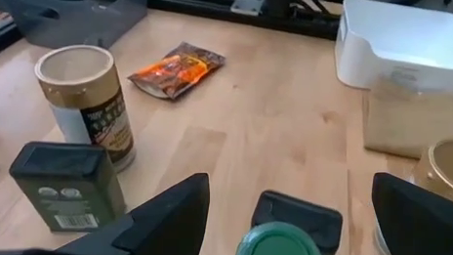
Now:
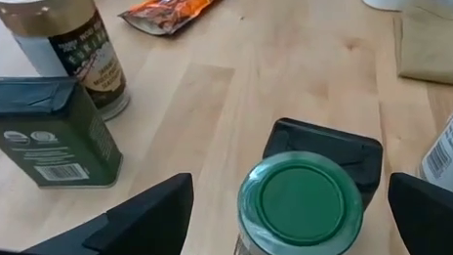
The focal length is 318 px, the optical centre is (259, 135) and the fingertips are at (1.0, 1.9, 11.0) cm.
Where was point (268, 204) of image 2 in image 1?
out of view
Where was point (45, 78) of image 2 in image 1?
[76, 144]
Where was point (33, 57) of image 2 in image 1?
[62, 122]
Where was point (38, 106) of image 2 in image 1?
[72, 169]
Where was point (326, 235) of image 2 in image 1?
out of view
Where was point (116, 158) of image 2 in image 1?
[122, 208]
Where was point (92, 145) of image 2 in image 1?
[108, 201]
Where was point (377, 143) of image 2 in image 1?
[338, 213]
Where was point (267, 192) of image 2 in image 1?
[256, 254]
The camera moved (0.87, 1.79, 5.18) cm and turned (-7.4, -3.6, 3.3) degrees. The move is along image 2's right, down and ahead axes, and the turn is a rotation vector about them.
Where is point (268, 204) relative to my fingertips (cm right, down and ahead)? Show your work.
Match in image 1: out of view, so can't triangulate
Estimated depth: about 11.2 cm
Right of the camera = (x - centre x) * depth / focal length = (268 - 259) * 11.2 / 318 = 0.3 cm
Down from the camera = (y - centre y) * depth / focal length = (204 - 135) * 11.2 / 318 = 2.4 cm
From the fingertips = (right, down, depth) - fingertips = (0.3, 2.4, 11.2) - (1.0, 1.9, 11.0) = (-0.7, 0.5, 0.2) cm
Between the fingers? yes
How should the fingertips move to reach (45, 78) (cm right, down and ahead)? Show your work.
Match in image 1: (76, 144)
Lens distortion: small
Corrected for the turn = (76, 144) rotated by (7.4, 3.6, -3.3) degrees = (101, 113)
Shift in x = 101 - 45 = 56 px
Pixels from centre = 101 - 259 = -158 px
Depth = (focal length * move right - pixels from centre * move ahead) / shift = (318 * 0.87 - (-158) * 5.18) / 56 = (276.66 - (-818.44)) / 56 = 1095.1 / 56 = 19.6 cm
Right of the camera: about -13.4 cm
Down from the camera: about -3.6 cm
From the fingertips = (right, down, depth) - fingertips = (-13.4, -3.6, 19.6) - (1.0, 1.9, 11.0) = (-14.4, -5.5, 8.6) cm
Between the fingers? no
